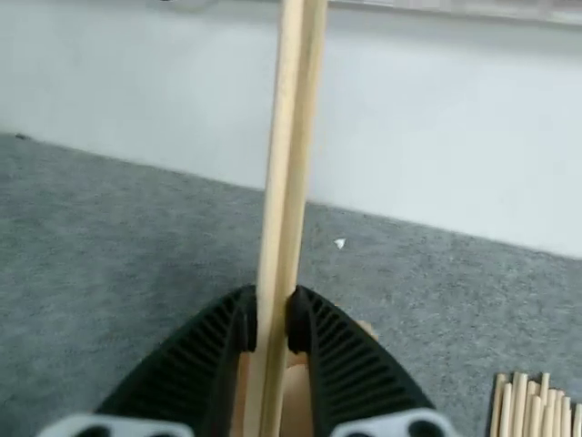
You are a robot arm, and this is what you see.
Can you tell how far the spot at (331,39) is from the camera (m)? 0.334 m
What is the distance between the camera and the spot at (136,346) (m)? 0.379 m
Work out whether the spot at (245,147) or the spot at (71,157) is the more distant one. the spot at (71,157)
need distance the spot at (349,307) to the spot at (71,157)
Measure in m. 0.416 m
